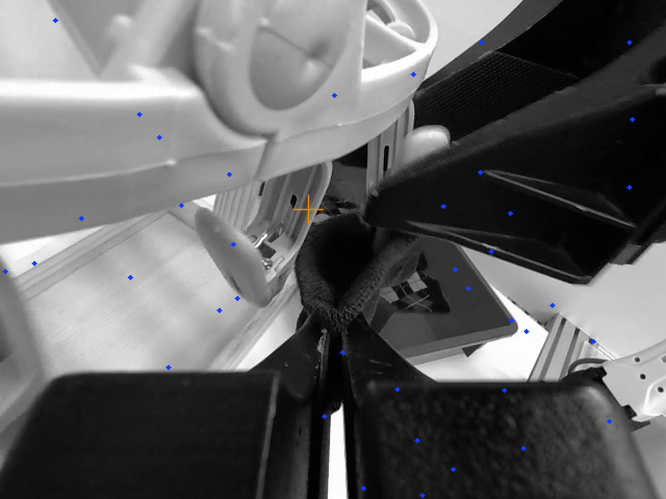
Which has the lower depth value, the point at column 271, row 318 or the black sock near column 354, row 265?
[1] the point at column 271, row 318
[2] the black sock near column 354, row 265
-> 2
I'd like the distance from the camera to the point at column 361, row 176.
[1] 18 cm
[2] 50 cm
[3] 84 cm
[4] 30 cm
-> 3
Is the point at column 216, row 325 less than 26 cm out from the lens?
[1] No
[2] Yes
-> 1
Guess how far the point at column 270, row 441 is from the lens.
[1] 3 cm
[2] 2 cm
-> 1
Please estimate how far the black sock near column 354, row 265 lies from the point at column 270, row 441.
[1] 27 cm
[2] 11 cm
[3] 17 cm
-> 2
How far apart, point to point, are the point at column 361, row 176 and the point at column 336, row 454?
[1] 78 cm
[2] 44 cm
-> 1
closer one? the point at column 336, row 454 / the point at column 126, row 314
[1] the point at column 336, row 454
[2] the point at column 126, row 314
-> 1
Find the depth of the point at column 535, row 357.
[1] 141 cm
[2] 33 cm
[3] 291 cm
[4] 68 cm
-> 4
